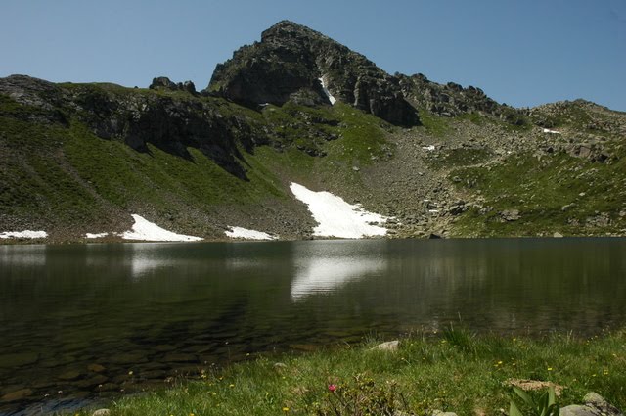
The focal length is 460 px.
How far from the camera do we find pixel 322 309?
92.5ft

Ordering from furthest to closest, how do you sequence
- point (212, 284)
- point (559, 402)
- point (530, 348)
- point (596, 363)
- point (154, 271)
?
point (154, 271), point (212, 284), point (530, 348), point (596, 363), point (559, 402)

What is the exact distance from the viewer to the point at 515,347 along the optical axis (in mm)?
14391

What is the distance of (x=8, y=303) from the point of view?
2933 centimetres

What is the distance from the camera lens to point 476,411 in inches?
356

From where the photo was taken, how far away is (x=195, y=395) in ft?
37.9

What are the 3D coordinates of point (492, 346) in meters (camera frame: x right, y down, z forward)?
(5.54, 4.26, 14.33)

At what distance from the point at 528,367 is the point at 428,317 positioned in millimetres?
14266

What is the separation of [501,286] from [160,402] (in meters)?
32.6

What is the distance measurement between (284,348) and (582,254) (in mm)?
61581

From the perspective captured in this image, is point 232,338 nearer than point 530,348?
No

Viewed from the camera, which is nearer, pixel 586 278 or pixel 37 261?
pixel 586 278

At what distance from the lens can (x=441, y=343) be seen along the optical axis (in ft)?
49.7

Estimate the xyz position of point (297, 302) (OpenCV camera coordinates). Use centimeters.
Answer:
(-99, 622, 3045)

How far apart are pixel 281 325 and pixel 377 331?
4.90 meters

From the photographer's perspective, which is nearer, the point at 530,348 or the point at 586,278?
the point at 530,348

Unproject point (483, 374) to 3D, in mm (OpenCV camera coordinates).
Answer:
(4029, 3925, 10961)

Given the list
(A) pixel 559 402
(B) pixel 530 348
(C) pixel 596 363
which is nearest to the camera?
(A) pixel 559 402

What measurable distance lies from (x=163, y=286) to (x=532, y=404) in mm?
35264

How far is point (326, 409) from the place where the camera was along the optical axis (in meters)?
8.12

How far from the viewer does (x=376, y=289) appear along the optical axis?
3681 cm

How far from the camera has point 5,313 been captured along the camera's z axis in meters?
26.3

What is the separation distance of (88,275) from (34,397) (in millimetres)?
33172
